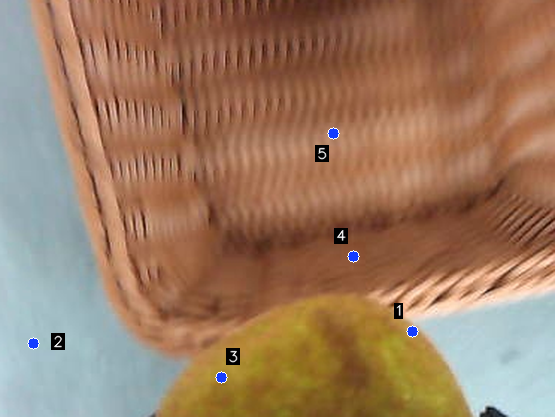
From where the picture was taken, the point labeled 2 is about 311 millimeters away.
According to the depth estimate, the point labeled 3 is 103 millimeters from the camera.
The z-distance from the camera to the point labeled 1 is 114 millimeters.
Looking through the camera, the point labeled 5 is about 295 millimeters away.
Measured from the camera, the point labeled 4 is 274 millimeters away.
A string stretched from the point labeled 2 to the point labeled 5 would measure 163 millimeters.
